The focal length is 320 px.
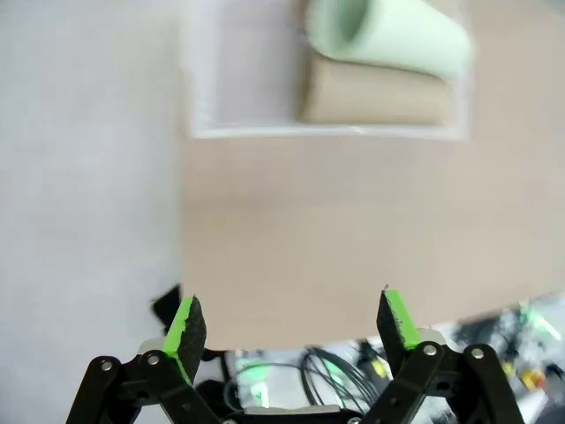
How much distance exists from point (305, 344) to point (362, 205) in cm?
21.5

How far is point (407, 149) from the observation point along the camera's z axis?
38.6cm

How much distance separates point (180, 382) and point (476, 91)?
0.485 m

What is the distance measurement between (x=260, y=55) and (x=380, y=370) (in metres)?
0.640

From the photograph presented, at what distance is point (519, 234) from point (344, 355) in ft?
1.355

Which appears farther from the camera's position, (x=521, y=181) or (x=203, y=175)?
(x=521, y=181)

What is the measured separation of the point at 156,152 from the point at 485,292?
55.5 centimetres

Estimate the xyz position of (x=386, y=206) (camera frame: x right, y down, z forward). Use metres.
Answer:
(0.136, -0.013, 0.402)

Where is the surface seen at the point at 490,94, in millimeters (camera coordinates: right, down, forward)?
(310, -180, 380)

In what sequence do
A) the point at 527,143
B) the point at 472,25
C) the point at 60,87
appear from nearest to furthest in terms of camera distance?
the point at 60,87, the point at 472,25, the point at 527,143

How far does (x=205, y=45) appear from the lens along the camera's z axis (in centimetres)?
33.0

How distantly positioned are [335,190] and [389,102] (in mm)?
131

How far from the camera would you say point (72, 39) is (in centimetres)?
30.2

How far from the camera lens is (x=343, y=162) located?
0.381 meters

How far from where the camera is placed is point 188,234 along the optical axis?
1.240 ft

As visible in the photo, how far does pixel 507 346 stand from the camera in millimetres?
709

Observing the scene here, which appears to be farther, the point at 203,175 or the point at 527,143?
the point at 527,143

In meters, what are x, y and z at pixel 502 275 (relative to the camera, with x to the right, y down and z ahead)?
(0.391, 0.104, 0.466)

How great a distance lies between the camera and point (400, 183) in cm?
39.7

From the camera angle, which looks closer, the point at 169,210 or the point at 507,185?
the point at 169,210

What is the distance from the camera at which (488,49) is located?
0.362m

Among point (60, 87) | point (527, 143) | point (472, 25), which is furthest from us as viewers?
point (527, 143)

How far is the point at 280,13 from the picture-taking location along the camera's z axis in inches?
12.95
